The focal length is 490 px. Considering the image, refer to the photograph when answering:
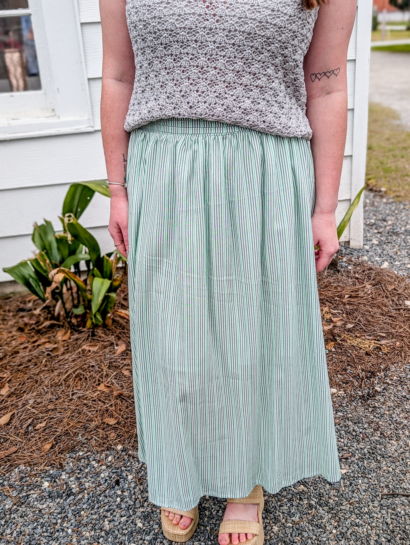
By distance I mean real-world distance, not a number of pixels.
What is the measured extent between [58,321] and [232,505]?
5.08 feet

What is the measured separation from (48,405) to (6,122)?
1.54 meters

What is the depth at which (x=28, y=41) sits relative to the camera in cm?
287

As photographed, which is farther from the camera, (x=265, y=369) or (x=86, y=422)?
(x=86, y=422)

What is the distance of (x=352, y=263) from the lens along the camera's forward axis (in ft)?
10.3

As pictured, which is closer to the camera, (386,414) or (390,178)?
(386,414)

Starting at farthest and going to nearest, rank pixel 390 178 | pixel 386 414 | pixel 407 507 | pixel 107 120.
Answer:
pixel 390 178, pixel 386 414, pixel 407 507, pixel 107 120

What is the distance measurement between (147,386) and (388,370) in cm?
134

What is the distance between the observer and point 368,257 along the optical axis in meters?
3.22

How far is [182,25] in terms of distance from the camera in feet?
3.64

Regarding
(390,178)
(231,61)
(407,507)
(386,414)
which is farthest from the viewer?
(390,178)

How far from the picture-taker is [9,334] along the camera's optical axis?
2.69 metres

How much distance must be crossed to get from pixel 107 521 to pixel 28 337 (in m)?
1.27

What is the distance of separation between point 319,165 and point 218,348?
0.56 m

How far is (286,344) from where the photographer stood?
4.33 feet

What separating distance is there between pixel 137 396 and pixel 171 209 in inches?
23.9

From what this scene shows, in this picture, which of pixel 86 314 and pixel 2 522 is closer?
pixel 2 522

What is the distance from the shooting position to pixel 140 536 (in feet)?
5.25

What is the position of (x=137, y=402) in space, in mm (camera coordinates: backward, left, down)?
(-1524, 210, 401)

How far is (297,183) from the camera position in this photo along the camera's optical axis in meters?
1.26

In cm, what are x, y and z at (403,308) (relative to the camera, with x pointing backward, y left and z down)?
(-267, -108, 20)

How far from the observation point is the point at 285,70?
3.91 ft

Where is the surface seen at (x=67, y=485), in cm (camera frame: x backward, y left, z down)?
(-182, 51, 78)
